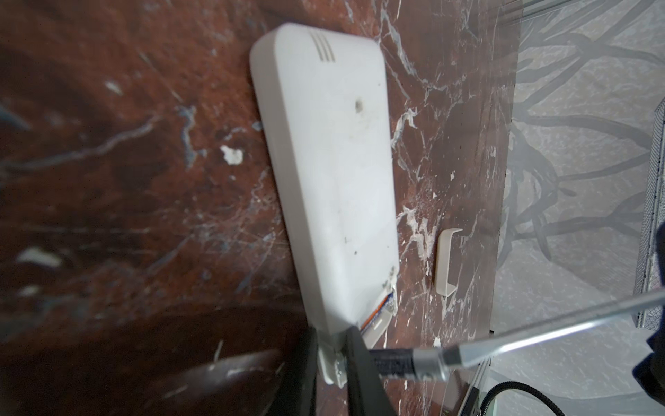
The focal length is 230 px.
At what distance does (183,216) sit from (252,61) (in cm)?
4.3

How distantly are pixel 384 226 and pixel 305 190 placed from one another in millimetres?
44

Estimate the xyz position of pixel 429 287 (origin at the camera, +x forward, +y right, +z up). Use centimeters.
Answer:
(20.6, 8.7, -6.6)

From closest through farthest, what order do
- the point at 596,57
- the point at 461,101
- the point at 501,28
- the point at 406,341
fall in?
the point at 406,341
the point at 461,101
the point at 501,28
the point at 596,57

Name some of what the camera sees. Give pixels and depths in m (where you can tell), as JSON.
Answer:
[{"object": "screwdriver", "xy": [539, 331]}, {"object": "remote", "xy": [331, 162], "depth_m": 0.072}, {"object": "small white cover", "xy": [445, 266], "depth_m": 0.206}]

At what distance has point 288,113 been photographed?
62mm

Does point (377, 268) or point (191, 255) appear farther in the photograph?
point (377, 268)

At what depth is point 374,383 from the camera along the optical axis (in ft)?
0.211

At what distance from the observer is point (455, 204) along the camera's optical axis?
0.245m

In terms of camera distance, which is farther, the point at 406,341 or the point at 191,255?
the point at 406,341

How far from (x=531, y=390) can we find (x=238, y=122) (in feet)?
1.816

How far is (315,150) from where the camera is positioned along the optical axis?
0.067m

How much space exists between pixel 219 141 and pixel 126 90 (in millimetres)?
21

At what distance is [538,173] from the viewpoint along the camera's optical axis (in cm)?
53.1

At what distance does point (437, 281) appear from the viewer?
20.5cm

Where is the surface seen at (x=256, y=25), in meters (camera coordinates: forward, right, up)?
(0.070, -0.023, 0.051)

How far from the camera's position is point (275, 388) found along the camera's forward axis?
86 millimetres

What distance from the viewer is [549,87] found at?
0.523 metres
